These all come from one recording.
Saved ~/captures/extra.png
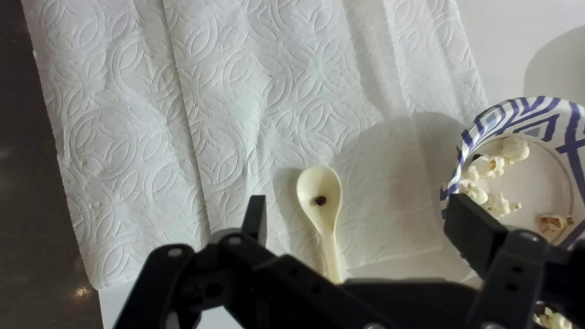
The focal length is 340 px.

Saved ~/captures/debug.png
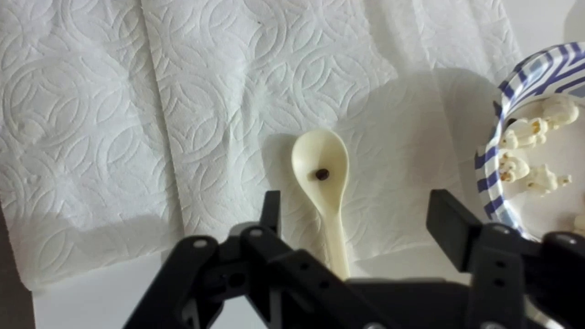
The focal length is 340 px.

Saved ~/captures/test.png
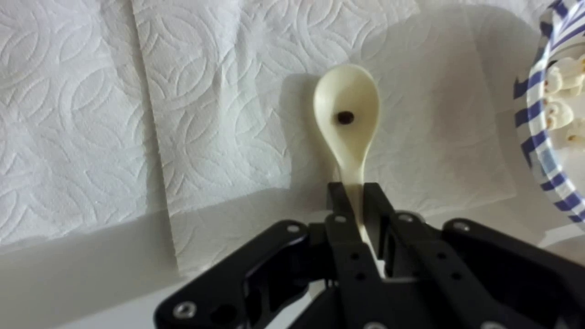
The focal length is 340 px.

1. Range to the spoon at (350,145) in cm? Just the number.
17.0
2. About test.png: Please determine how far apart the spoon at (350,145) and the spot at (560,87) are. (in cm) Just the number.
12.3
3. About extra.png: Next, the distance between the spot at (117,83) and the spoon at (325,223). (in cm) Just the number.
20.9
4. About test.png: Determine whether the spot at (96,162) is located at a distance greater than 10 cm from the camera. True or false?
true
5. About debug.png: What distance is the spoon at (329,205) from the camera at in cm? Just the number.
21.9
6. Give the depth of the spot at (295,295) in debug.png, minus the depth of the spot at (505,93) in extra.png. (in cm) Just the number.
-20.2
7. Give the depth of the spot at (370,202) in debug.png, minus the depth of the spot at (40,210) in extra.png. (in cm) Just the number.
-80.7
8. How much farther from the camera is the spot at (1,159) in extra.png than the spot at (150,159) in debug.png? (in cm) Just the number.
81.3
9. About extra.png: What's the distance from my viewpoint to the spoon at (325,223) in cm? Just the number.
27.6
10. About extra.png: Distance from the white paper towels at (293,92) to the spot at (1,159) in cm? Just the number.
117.3
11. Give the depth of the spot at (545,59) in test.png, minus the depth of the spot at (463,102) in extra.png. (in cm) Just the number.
-12.6
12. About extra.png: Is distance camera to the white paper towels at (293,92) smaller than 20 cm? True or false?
false
